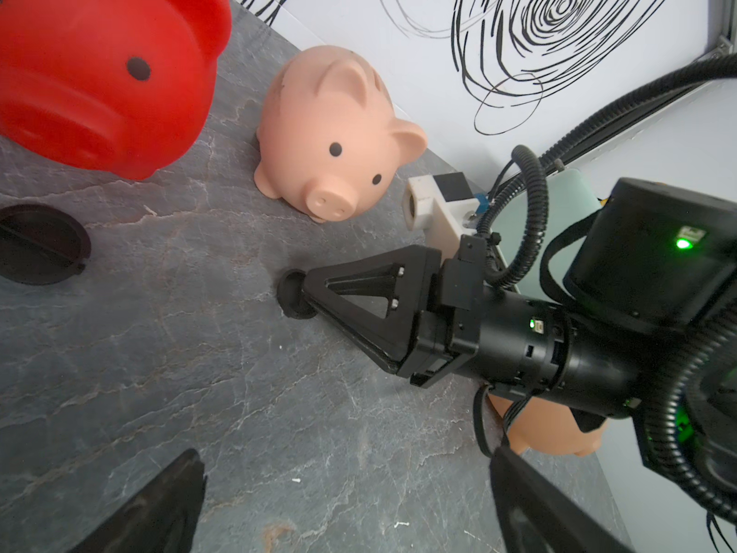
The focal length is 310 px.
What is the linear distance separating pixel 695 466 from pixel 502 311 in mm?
99

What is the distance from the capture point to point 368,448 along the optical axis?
0.715ft

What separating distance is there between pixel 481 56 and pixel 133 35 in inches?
20.41

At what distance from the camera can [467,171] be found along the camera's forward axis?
0.707 m

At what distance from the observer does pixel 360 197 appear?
0.216 metres

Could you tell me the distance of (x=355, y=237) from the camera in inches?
11.94

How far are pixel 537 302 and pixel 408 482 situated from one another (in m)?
0.153

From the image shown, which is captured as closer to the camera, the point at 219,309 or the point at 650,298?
the point at 650,298

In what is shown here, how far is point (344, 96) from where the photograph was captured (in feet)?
0.597

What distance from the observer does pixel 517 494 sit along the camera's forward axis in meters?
0.082

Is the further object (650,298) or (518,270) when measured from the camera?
(518,270)

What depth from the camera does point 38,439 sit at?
0.107 meters

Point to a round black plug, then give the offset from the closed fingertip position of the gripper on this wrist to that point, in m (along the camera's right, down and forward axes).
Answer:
(32, 244), offset (-0.138, -0.064, 0.028)

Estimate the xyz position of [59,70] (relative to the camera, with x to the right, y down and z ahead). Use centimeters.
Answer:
(-10.3, -6.4, 9.6)

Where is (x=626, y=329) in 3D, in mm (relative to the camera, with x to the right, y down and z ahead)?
(134, 26, 171)

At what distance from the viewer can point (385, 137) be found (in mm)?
203

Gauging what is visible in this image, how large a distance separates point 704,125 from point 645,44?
0.592 ft
